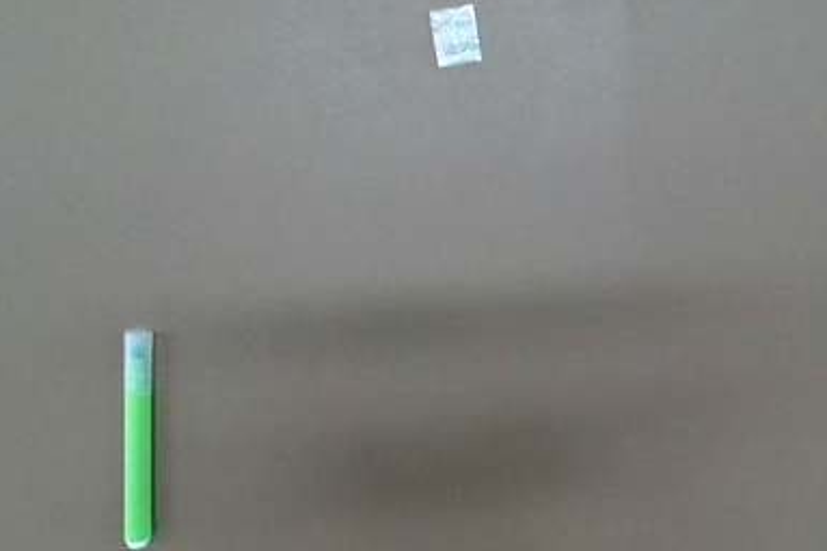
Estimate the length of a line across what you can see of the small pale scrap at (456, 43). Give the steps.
True span ≈ 3.1 cm
Edge pixels: (451, 7), (460, 66)
Span in the image = √((460 - 451)² + (66 - 7)²) = 60 px
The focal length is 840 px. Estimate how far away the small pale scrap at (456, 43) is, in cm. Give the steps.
Distance = focal length × true span / span in the image = 840 × 3.1 / 60 = 43.4 cm
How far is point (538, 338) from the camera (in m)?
0.479
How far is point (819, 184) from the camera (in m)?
0.462
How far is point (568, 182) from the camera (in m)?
0.462
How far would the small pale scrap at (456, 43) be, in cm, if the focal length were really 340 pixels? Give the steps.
Distance = focal length × true span / span in the image = 340 × 3.1 / 60 = 17.6 cm
